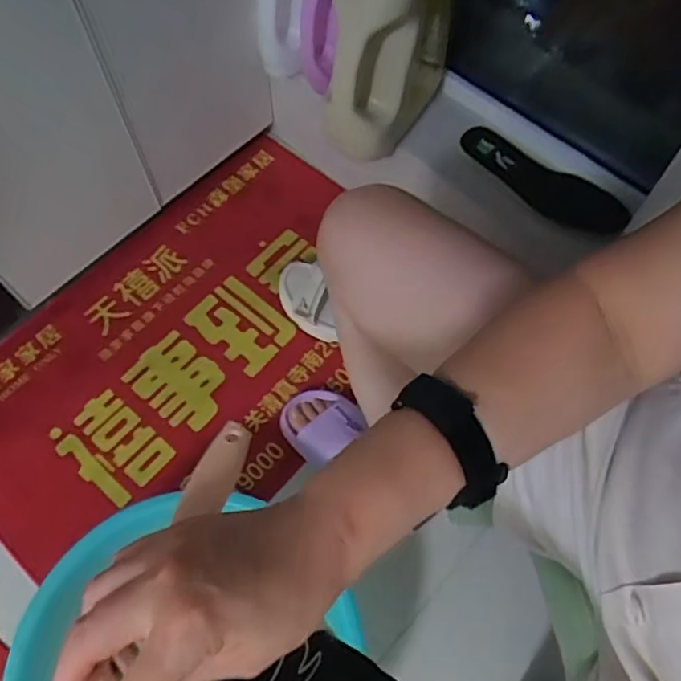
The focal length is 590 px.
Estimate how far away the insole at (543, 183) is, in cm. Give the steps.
Edges: (459, 143), (623, 229)
Real size ≈ 28.3 cm
Apparent size = √((623 − 459)² + (229 − 143)²) = 185 px
Depth = focal length × real size / apparent size = 590 × 28.3 / 185 = 90.3 cm
